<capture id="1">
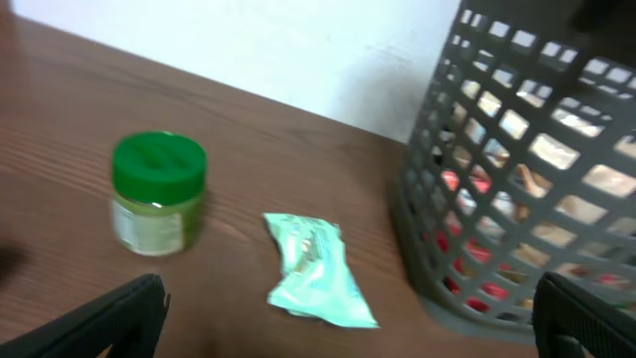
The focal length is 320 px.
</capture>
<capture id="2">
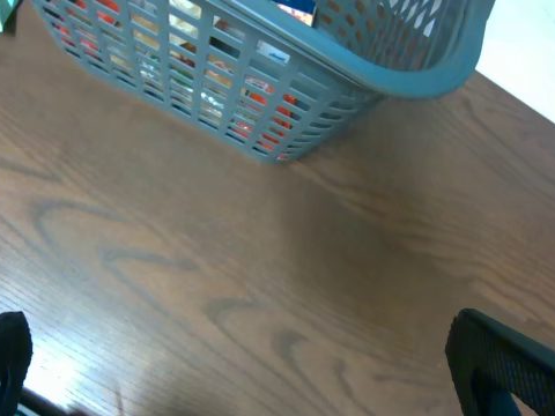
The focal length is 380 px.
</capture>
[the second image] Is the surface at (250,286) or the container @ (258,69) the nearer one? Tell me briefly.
That would be the container @ (258,69).
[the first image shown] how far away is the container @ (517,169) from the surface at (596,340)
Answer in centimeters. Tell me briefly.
They're about 16.8 centimeters apart.
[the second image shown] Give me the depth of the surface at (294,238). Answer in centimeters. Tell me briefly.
Somewhere near 49.2 centimeters.
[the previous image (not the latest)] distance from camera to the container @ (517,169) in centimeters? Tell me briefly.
20.7 centimeters.
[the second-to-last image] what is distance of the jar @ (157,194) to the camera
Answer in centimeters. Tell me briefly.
Around 22.4 centimeters.
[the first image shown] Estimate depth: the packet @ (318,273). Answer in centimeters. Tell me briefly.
24.4 centimeters or so.
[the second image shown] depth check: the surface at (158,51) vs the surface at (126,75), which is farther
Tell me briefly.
It would be the surface at (126,75).
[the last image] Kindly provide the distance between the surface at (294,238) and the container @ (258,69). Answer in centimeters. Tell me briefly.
I get 24.5 centimeters.
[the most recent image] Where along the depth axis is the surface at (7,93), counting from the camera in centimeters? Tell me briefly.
43.0 centimeters, roughly.
